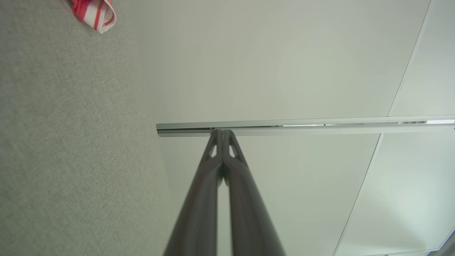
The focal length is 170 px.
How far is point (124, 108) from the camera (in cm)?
27.8
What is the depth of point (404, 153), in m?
0.84
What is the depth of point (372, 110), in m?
0.73
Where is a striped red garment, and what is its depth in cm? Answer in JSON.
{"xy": [94, 11], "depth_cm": 19.5}
